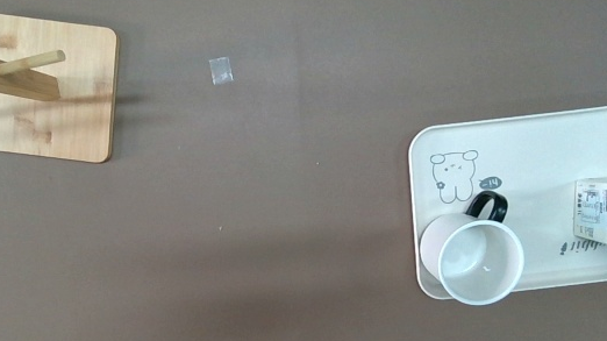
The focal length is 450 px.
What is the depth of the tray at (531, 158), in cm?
58.1
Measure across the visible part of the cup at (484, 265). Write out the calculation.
Physical size: about 10.7 cm
Edge pixels: (454, 213), (502, 297)
Size in pixels = sqrt((502 - 454)^2 + (297 - 213)^2) = 97 px
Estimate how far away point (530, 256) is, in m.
0.576
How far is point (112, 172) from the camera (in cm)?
55.9
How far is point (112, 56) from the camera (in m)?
0.534
